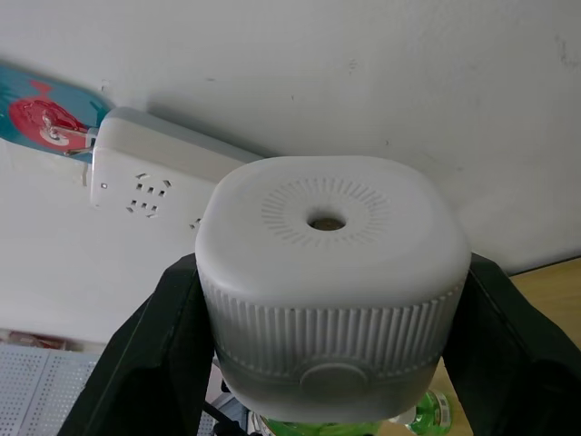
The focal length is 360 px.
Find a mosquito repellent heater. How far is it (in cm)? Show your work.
Location: (333, 259)
Endpoints: (203, 289), (461, 289)
Apparent size = 461 - 203 = 258 px
Physical size ≈ 4.9 cm
Depth = focal length · physical size / apparent size = 360 · 4.9 / 258 = 6.8 cm
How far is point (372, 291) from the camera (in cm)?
6.2
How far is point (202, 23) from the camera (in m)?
0.147
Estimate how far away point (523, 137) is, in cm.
18.9
